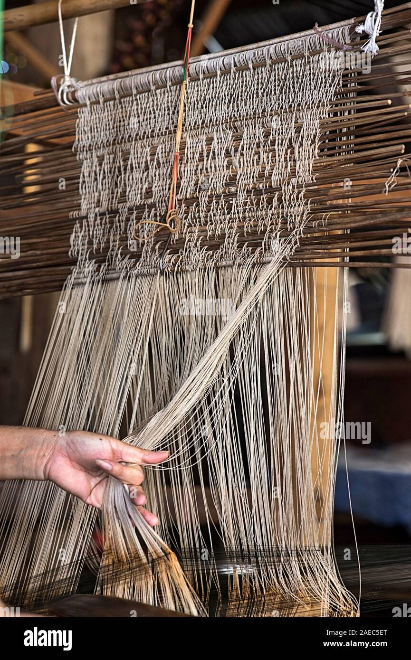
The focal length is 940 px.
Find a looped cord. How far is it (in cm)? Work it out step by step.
Position in the image: (167, 223)
Endpoints: (133, 234), (179, 219)
Span in the image = √((179 - 133)² + (234 - 219)²) = 48 px
Real span ≈ 6.5 cm
Depth = focal length × real span / span in the image = 940 × 6.5 / 48 = 127.3 cm
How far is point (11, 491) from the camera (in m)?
1.280
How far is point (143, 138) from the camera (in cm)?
130.8
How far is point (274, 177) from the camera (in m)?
1.180
